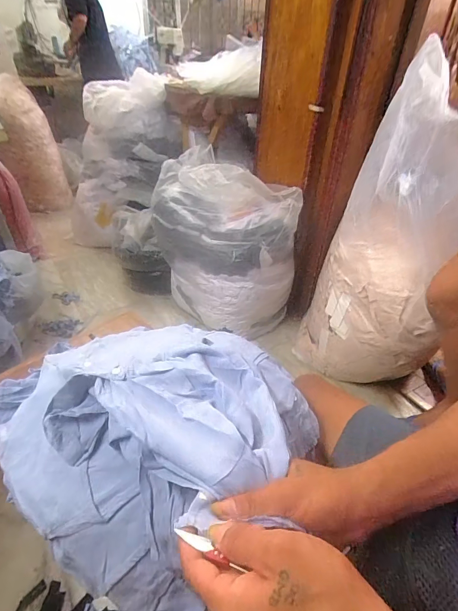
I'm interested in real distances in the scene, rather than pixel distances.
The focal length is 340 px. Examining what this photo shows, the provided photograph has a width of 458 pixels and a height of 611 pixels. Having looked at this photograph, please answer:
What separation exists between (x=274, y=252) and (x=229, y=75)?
0.66m

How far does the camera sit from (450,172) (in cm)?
74.4

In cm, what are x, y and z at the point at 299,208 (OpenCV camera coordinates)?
(25.5, -34.2, 123.8)

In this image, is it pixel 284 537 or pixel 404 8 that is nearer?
pixel 284 537

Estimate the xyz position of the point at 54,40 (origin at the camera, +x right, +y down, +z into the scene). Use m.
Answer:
(-1.031, -1.555, 2.129)

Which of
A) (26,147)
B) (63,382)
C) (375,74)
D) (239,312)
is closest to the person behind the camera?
(63,382)

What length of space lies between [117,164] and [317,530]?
6.054 feet

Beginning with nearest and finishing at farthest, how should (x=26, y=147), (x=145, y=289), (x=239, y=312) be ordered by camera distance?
(x=239, y=312)
(x=145, y=289)
(x=26, y=147)

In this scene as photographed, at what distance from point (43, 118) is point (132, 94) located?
0.85 m

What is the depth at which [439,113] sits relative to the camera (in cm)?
70.7

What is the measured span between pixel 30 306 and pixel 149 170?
88.1 cm

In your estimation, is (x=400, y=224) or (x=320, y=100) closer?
(x=400, y=224)

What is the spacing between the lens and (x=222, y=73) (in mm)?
1302

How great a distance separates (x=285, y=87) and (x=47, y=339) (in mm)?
1378

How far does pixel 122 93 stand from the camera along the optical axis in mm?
1550

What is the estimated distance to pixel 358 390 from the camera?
4.069 ft

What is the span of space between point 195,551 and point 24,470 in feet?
1.02

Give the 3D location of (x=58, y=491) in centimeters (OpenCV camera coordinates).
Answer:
(-20.9, 22.9, 40.3)

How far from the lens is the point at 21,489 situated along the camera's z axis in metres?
0.43

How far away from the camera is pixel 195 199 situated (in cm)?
126.7

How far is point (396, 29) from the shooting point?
1013 mm

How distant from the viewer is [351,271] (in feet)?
3.72
